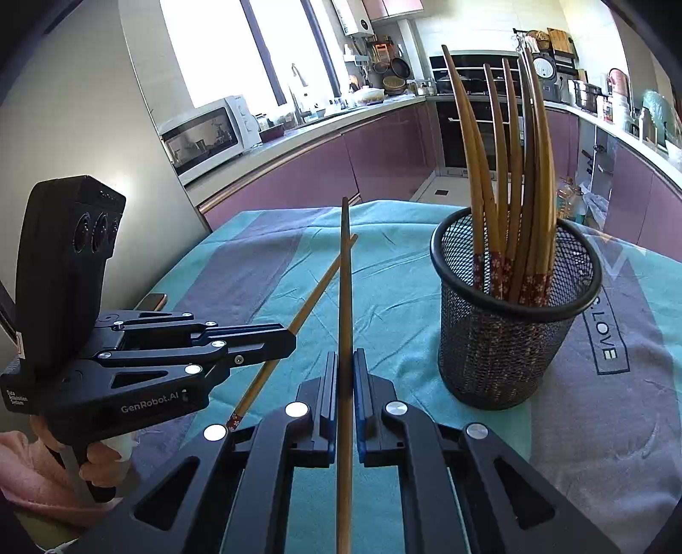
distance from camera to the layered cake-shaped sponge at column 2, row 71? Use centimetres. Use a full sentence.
I'd need a view that shows the layered cake-shaped sponge, and this one doesn't.
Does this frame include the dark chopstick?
Yes.
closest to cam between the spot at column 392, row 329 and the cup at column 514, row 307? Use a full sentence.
Checking the spot at column 392, row 329 against the cup at column 514, row 307, the one with less depth is the cup at column 514, row 307.
